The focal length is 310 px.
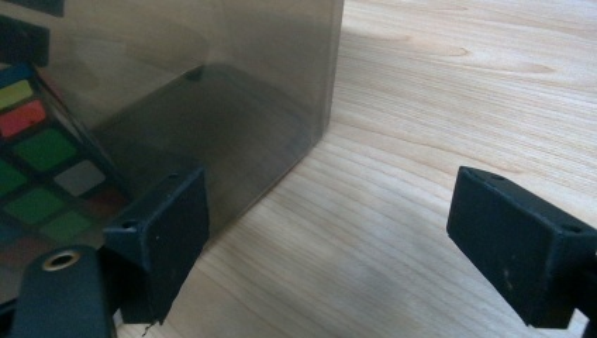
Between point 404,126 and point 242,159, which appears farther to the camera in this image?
point 404,126

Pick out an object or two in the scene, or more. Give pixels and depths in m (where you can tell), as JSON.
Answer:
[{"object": "tinted wall", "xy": [213, 72], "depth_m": 0.099}, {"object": "colourful puzzle cube", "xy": [34, 161]}]

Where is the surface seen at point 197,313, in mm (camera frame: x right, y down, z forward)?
(-40, 58, 122)

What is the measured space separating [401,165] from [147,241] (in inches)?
5.08

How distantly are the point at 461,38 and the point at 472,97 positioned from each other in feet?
0.225

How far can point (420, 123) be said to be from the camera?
0.175 meters

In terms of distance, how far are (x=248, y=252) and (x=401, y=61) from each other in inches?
6.55

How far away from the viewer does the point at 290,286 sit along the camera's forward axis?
125 mm

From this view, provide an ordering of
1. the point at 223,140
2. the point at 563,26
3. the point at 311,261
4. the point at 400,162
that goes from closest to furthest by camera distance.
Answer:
1. the point at 223,140
2. the point at 311,261
3. the point at 400,162
4. the point at 563,26

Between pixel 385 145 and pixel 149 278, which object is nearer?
pixel 149 278

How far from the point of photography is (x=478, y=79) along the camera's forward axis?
0.194 meters

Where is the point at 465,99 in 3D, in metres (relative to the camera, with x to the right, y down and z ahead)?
(0.101, -0.042, 0.184)

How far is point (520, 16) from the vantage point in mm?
236

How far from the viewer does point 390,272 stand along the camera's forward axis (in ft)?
0.410

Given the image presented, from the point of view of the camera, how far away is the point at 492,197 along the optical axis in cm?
7.7

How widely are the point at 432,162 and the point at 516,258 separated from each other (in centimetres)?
9.2

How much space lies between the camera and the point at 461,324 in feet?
0.365

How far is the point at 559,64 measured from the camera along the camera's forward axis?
19.6 cm
